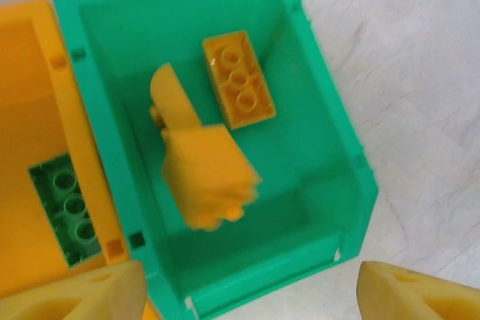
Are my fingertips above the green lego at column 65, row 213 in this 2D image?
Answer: No.
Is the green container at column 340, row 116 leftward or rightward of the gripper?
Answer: Right.
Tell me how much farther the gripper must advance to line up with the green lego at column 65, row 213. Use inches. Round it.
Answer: 3 inches.
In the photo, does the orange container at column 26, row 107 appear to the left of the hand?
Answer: Yes.
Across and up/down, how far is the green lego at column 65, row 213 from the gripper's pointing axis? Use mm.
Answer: Left 107 millimeters, down 37 millimeters.
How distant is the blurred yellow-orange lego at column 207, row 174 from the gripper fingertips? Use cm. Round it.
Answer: 7 centimeters.
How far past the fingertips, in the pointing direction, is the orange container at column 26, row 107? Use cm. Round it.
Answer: 13 centimeters.
